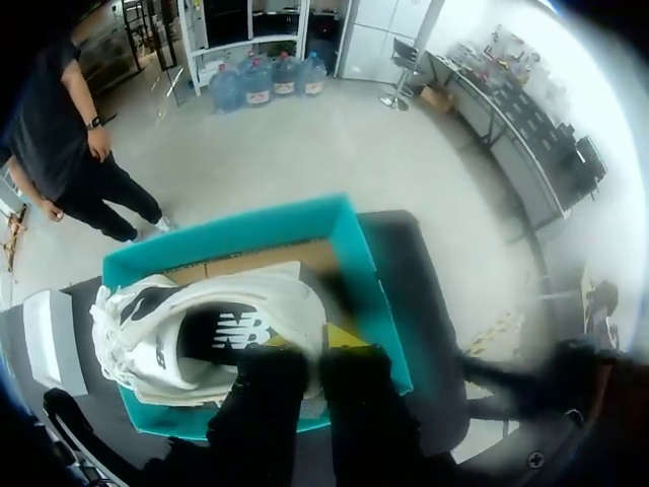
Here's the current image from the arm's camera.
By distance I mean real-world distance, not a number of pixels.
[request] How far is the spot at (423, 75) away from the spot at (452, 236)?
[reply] Around 2.24 metres.
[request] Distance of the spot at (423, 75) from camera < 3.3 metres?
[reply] Yes
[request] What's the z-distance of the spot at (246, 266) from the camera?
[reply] Looks like 0.39 metres.
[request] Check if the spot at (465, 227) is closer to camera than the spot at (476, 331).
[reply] No
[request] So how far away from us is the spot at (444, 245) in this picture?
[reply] I'd estimate 1.39 metres.
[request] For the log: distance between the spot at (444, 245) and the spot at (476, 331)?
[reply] 0.72 metres or so.
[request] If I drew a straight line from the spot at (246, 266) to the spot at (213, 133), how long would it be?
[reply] That's roughly 1.68 metres.
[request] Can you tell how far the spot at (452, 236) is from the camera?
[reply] It's 1.42 metres away.
